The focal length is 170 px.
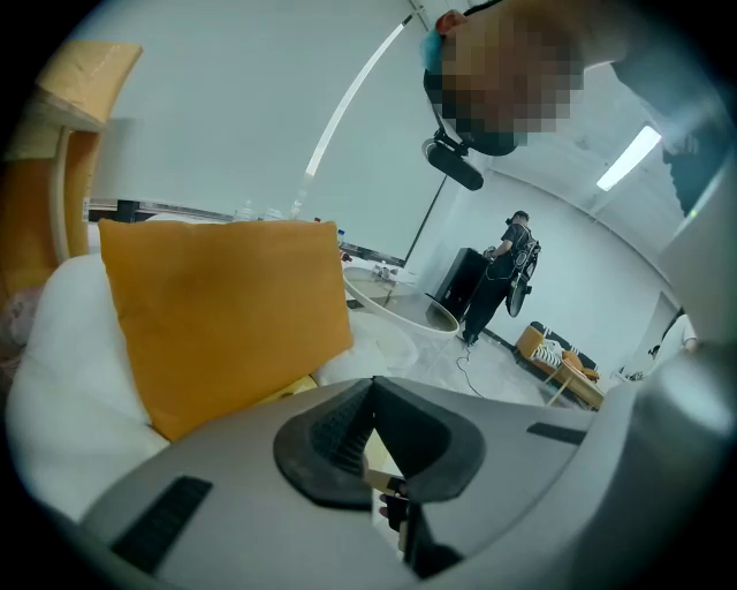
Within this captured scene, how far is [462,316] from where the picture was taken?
2524 mm

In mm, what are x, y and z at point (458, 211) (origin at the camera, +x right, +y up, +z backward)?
(1398, 1285, -2426)

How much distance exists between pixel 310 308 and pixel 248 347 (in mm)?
156

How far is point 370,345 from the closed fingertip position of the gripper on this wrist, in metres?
0.459

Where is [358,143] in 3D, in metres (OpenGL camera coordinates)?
(-0.072, 0.973, -0.928)

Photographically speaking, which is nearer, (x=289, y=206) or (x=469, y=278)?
(x=289, y=206)

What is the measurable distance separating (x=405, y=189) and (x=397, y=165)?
29.5 cm

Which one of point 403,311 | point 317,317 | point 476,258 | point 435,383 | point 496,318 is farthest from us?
point 496,318

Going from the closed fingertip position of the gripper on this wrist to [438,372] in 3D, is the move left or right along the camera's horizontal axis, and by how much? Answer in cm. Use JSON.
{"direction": "right", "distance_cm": 49.5}

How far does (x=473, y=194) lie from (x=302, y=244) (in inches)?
135.75

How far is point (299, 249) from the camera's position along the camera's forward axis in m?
0.356

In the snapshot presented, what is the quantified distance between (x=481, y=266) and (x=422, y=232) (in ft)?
3.357

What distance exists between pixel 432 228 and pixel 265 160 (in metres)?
2.153

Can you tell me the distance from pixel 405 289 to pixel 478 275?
77.07 inches

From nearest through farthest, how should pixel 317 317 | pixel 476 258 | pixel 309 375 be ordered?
pixel 317 317
pixel 309 375
pixel 476 258

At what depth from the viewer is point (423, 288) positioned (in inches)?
117.94

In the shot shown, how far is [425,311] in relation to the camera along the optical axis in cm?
75.6

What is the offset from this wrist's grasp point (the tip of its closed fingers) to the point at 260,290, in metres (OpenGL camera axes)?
(-0.201, 0.057, -0.171)

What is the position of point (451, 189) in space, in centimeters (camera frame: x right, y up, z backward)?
(113.2, 143.2, -207.5)

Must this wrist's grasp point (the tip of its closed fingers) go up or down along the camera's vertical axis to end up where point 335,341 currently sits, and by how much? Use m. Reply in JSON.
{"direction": "down", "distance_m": 0.081}

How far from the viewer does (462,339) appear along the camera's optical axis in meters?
2.044

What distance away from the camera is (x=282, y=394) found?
1.167ft

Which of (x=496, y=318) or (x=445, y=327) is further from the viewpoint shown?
(x=496, y=318)

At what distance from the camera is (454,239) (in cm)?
293.0

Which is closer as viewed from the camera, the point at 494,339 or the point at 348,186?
the point at 348,186

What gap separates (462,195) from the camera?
7.294 feet

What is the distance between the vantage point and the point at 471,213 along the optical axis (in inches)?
110.08
